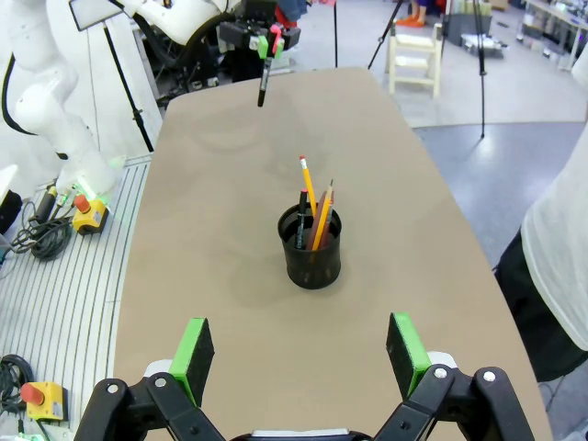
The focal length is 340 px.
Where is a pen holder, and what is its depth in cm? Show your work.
Pixel: (313, 270)
Edge pixels: (309, 203), (309, 288)
Size in the image = 288 − 203 = 85 px
True size ≈ 12.1 cm
Distance = focal length × true size ÷ size in the image = 340 × 12.1 ÷ 85 = 48.4 cm
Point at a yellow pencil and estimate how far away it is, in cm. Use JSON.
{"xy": [310, 190], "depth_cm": 43.6}
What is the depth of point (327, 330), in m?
0.439
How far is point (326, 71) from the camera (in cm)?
92.0
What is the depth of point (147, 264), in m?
0.540
